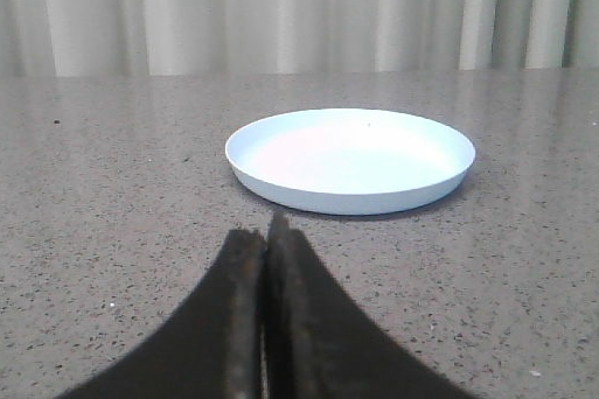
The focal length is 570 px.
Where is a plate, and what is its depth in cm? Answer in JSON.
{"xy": [348, 160], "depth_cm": 45.8}
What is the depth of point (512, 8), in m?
0.74
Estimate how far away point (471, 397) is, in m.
0.07
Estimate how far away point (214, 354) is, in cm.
7.1
